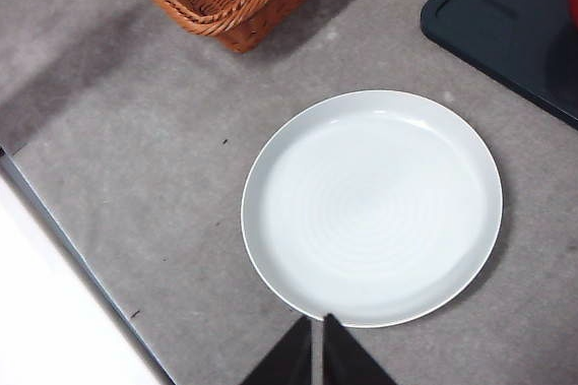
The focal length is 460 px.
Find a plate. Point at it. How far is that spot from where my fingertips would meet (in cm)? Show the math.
Where the fingertips would meet: pixel (318, 330), depth: about 12.3 cm
Plate: pixel (373, 198), depth: about 34.3 cm
Forward = object depth - fingertip depth = 34.3 - 12.3 = 22.0 cm
Right of the fingertips: about 4.3 cm
Down from the fingertips: about -4.6 cm
Total distance = sqrt(forward^2 + right^2 + down^2) = sqrt(22.0^2 + 4.3^2 + (-4.6)^2) = 22.9 cm
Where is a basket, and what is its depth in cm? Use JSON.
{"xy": [236, 10], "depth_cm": 36.8}
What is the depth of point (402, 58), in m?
0.389
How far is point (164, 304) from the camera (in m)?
0.349
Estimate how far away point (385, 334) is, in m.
0.306
